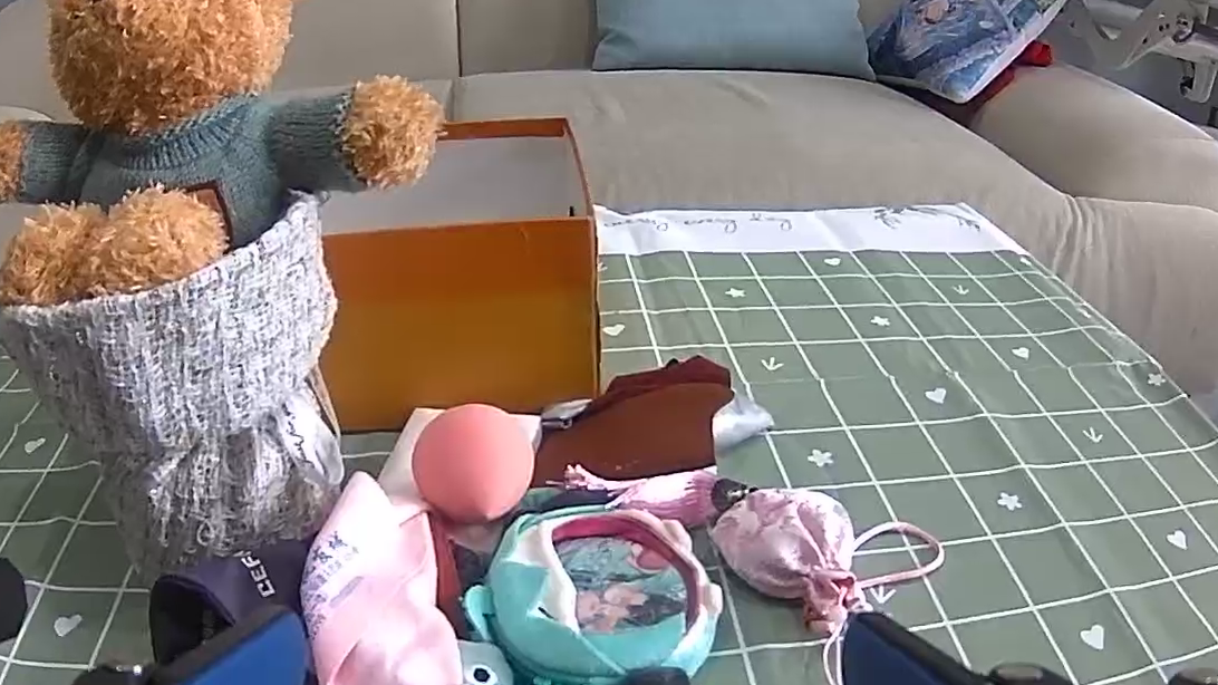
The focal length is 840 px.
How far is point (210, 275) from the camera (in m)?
0.257
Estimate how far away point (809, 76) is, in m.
1.143
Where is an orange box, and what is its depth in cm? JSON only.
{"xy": [466, 279], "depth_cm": 40.3}
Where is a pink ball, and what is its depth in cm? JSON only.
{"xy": [473, 455], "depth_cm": 34.5}
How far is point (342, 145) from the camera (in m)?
0.291
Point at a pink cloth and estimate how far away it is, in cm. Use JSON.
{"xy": [379, 636], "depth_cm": 27.3}
